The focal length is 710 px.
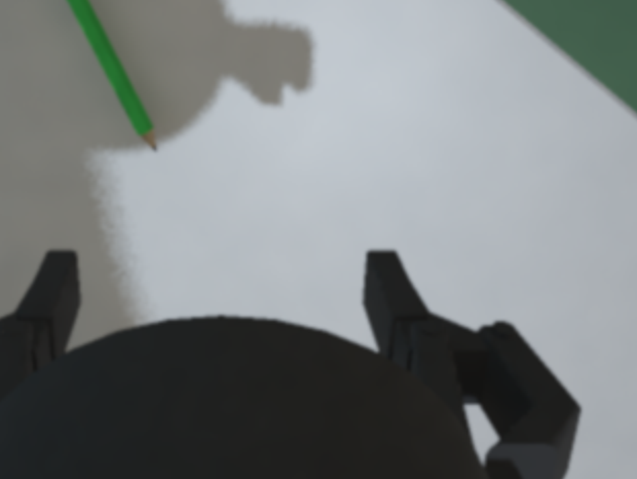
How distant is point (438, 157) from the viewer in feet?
0.958

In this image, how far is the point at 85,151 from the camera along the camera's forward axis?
270 millimetres

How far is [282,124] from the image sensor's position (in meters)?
0.276

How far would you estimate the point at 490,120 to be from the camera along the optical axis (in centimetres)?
28.7

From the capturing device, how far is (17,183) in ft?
0.896

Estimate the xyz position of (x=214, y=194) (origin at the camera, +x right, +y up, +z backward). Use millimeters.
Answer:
(-42, 19, -287)

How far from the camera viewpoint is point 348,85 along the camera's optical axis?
27.3 cm

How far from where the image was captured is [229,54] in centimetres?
26.0

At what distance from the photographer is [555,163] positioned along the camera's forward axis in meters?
0.300

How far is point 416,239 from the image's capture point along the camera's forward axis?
30.8cm
